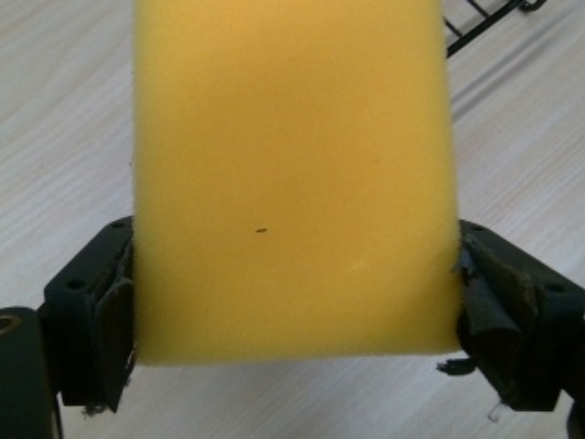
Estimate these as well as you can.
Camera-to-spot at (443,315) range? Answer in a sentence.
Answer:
From the look of it, the spot at (443,315) is 8.3 centimeters from the camera.
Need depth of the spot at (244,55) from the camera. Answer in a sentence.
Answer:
Measured from the camera, the spot at (244,55) is 8.1 centimeters away.
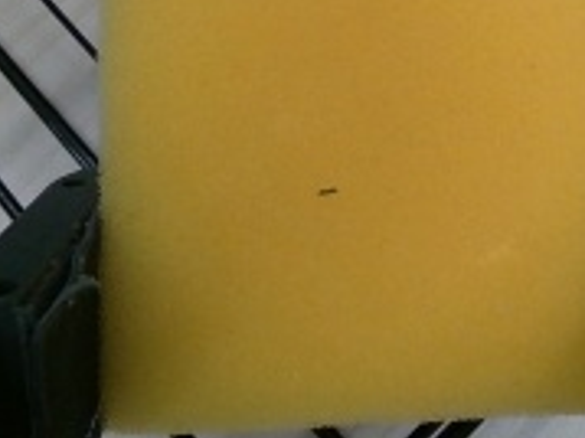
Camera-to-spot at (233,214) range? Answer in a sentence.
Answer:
From the look of it, the spot at (233,214) is 8.0 centimeters from the camera.
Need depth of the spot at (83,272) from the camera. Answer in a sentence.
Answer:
Measured from the camera, the spot at (83,272) is 7.9 centimeters away.
